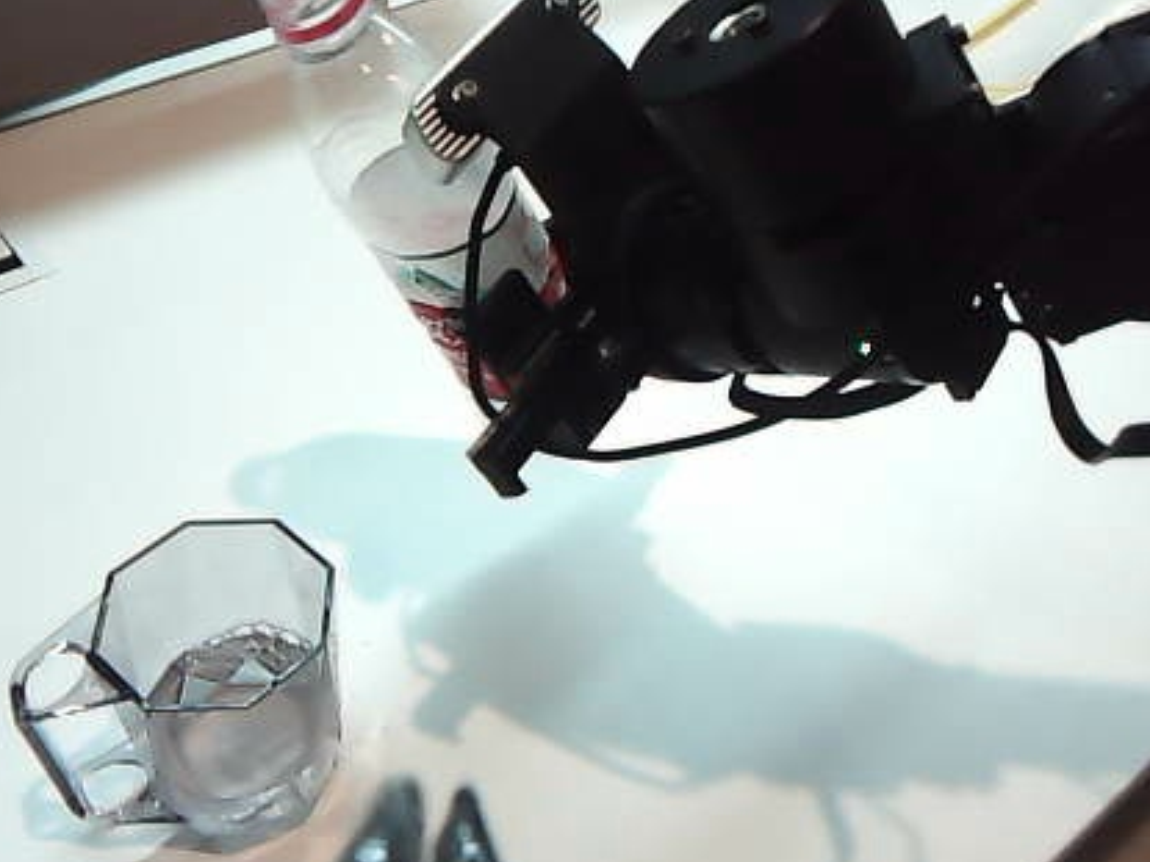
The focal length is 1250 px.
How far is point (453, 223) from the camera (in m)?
0.406
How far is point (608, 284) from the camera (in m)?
0.387
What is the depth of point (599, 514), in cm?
59.4
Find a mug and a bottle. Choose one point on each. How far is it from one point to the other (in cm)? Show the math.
Mug: at (139, 730), depth ≈ 41.3 cm
Bottle: at (361, 70), depth ≈ 39.2 cm
Difference in the image plane ≈ 22.5 cm
Depth difference = 41.3 - 39.2 = 2.1 cm
Straight-line distance = √(difference in the image plane² + depth difference²) = √(22.5² + 2.1²) = 22.6 cm
